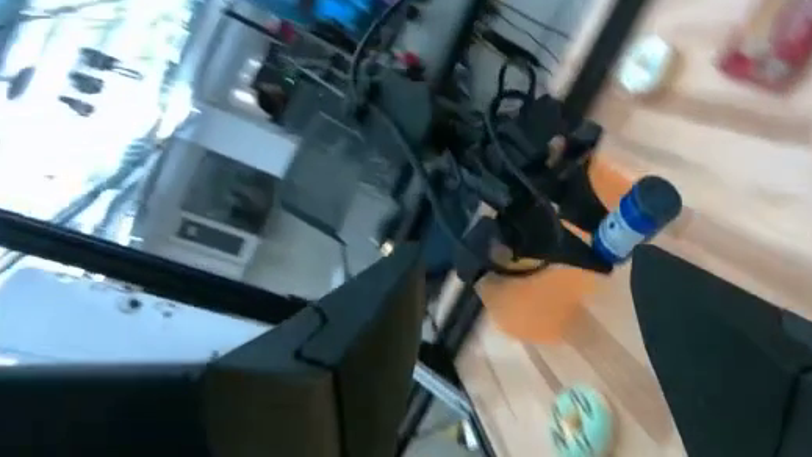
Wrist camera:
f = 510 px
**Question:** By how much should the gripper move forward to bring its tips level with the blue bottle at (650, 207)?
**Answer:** 213 mm

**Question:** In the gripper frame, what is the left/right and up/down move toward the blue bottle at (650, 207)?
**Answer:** 100 mm to the right and 81 mm down

